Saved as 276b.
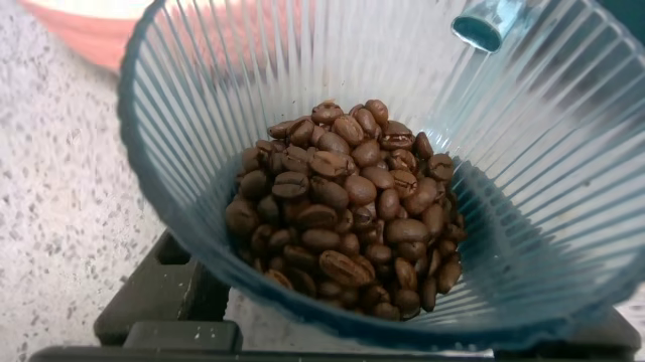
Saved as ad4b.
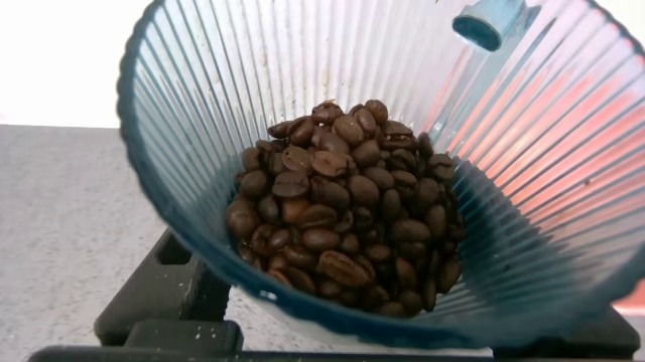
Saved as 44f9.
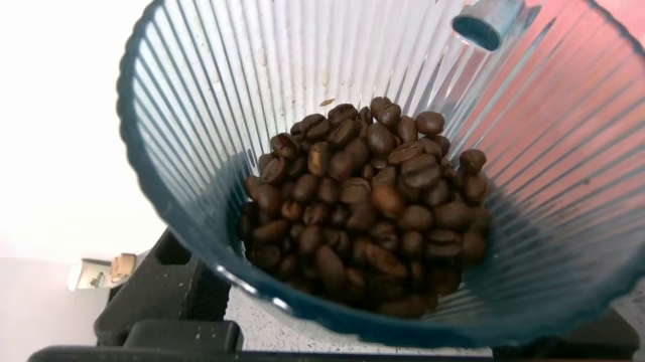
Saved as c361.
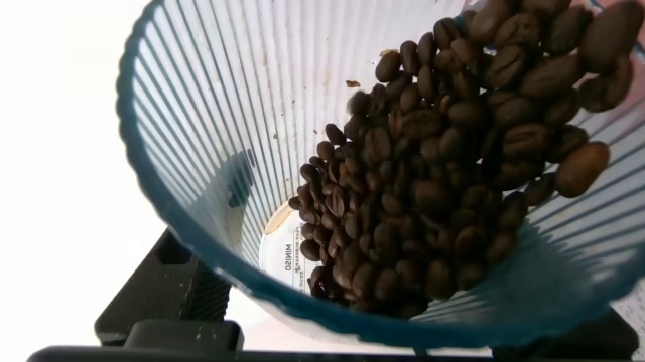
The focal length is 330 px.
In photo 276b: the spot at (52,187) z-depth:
16.1 centimeters
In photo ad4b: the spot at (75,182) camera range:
45.4 centimeters
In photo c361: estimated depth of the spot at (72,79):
34.3 centimeters
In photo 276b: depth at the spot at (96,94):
19.1 centimeters
